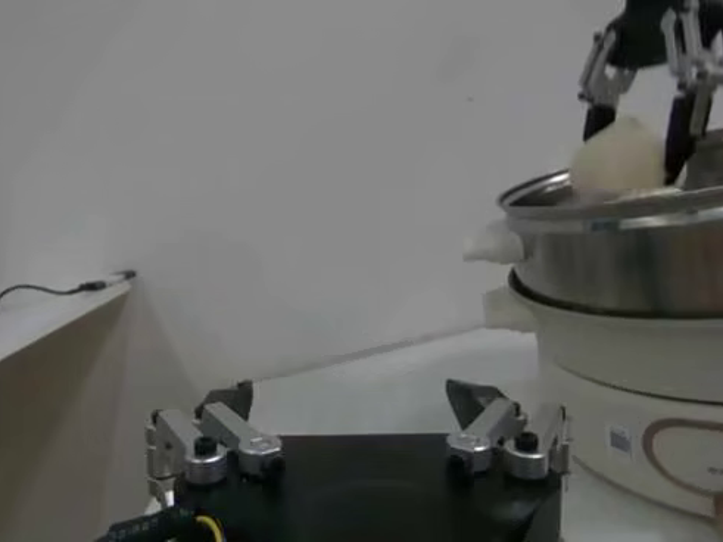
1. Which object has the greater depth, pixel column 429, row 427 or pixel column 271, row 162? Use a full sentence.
Measured from the camera, the farther of pixel column 429, row 427 and pixel column 271, row 162 is pixel column 271, row 162.
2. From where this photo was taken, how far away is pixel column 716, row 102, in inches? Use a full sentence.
The estimated depth of pixel column 716, row 102 from the camera is 26.6 in.
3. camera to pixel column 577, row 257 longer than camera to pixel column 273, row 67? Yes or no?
no
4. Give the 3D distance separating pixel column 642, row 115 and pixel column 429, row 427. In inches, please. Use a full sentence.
As the crow flies, pixel column 642, row 115 to pixel column 429, row 427 is 20.1 in.
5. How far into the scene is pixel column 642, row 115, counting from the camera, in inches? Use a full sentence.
Along the camera's viewing axis, pixel column 642, row 115 is 26.7 in out.
